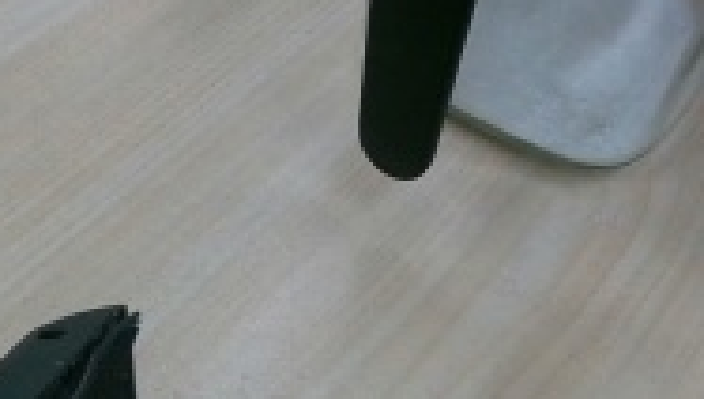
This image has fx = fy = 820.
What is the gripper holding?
The gripper doesn't appear to be holding anything.
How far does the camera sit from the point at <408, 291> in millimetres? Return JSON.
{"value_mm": 161}
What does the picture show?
Two dark gripper parts are seen over a light wood-grain surface, with a pale grey, rounded-corner object partly in view at the top right.
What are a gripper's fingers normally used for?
Grasping and holding objects
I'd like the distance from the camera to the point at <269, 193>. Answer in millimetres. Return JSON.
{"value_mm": 176}
